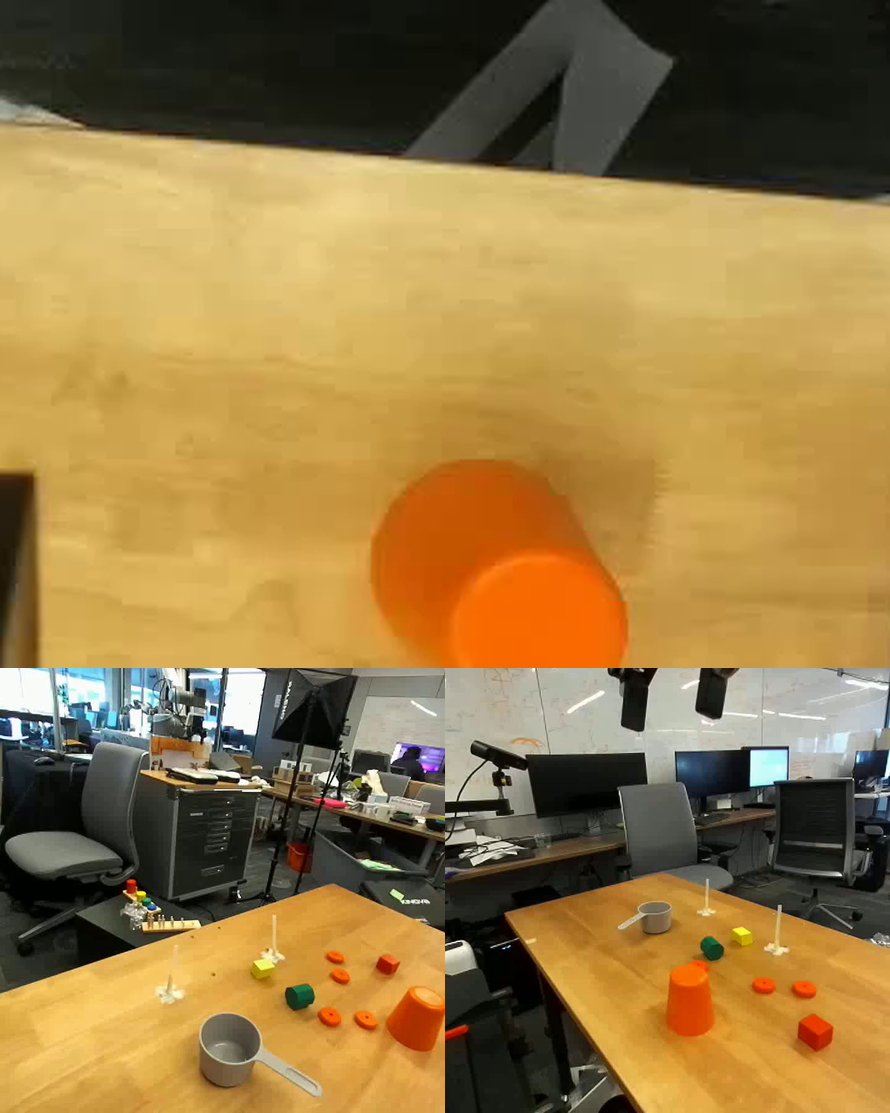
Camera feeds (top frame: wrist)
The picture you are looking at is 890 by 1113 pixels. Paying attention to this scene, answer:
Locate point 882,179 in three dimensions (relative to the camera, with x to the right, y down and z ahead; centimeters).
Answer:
(35.7, -13.0, 144.7)

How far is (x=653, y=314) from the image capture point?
59.9cm

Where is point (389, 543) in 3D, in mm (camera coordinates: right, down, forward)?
(-21, 74, 578)

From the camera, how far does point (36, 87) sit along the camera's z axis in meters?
1.30

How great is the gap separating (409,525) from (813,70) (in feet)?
3.13

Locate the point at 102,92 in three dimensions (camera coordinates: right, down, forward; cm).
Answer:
(-28.1, -20.0, 131.5)

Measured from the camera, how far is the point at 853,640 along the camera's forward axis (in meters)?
0.63

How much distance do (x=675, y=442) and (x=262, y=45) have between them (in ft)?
2.67

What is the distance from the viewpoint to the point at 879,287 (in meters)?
0.61

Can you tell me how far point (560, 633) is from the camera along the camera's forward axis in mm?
516

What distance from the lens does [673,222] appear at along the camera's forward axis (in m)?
0.60

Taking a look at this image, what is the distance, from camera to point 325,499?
584 millimetres

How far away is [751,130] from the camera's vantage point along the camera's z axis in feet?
4.66

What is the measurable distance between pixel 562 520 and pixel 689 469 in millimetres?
75

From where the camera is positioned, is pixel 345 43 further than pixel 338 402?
Yes

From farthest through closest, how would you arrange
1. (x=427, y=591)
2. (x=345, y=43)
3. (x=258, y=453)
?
(x=345, y=43) > (x=258, y=453) > (x=427, y=591)

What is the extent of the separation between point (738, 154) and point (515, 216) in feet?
2.85

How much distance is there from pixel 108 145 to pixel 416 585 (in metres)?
0.18

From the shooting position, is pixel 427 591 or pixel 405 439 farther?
pixel 405 439

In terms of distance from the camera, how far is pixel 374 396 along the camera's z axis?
1.912 feet

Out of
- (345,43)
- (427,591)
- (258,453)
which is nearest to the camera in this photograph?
(427,591)

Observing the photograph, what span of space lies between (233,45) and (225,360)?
2.647 ft
